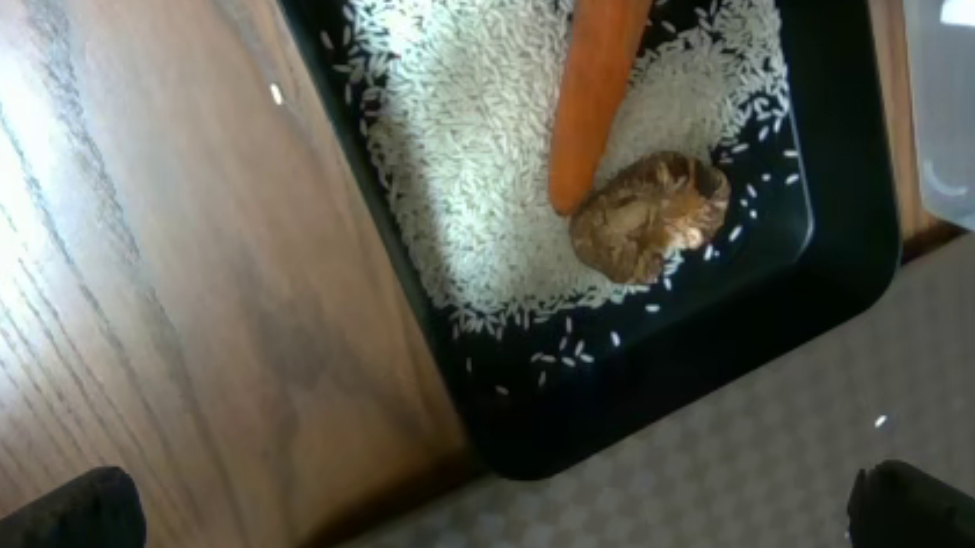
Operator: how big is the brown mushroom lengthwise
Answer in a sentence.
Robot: It measures roughly 2.3 inches.
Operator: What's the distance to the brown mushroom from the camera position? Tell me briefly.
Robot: Estimated at 10.9 inches.
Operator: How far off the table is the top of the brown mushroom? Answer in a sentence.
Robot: It reaches 1.1 inches.
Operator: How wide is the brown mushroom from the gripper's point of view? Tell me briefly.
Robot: Around 1.4 inches, I'd say.
